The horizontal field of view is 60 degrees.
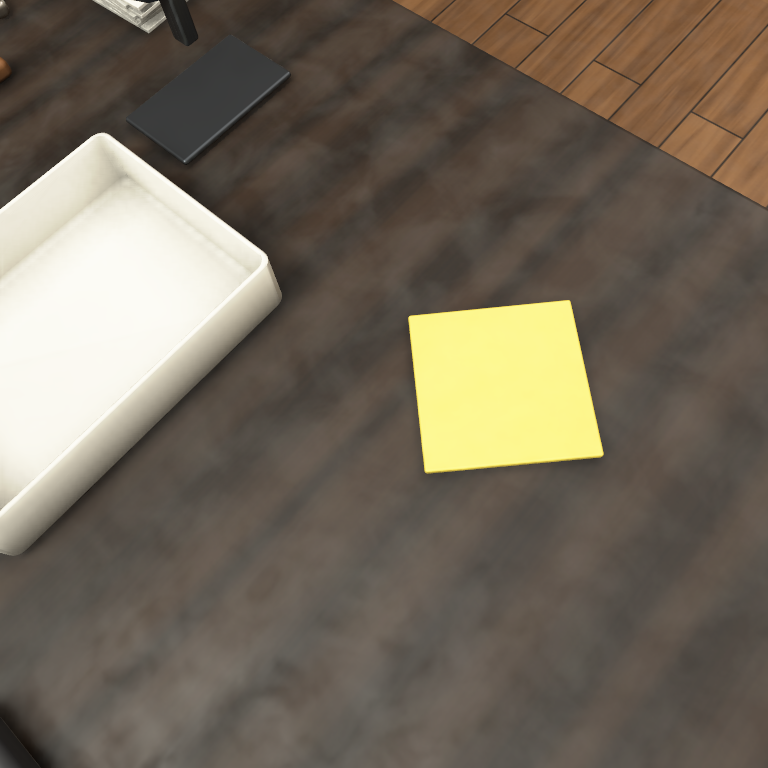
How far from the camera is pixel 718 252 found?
19.94 inches

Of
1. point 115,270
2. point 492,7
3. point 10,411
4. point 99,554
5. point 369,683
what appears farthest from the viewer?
point 492,7

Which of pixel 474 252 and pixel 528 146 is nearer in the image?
pixel 474 252

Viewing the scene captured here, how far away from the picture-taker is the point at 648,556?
0.424m

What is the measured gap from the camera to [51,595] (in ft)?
1.431

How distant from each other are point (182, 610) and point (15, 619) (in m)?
0.109

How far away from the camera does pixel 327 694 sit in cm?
40.4

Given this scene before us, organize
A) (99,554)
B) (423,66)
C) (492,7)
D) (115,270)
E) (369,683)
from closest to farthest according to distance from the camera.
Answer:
(369,683) < (99,554) < (115,270) < (423,66) < (492,7)

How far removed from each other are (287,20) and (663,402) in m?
0.485

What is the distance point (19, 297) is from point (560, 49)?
149.1cm

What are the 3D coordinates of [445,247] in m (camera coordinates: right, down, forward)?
(0.048, -0.106, 0.522)

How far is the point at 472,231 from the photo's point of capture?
0.527 metres

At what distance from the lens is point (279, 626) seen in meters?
0.420

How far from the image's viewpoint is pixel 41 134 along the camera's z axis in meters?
0.593

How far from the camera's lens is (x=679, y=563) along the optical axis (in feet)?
1.382

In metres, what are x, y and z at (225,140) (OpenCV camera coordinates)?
(-0.137, -0.210, 0.578)

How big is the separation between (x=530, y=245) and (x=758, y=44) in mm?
1481

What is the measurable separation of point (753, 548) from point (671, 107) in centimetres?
138.4

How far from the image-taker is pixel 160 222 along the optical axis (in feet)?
1.781

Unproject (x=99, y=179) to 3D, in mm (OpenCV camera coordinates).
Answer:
(-230, -165, 542)

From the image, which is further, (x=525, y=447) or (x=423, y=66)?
(x=423, y=66)

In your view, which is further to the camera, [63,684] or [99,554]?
[99,554]

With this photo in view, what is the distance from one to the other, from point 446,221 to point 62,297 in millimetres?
306
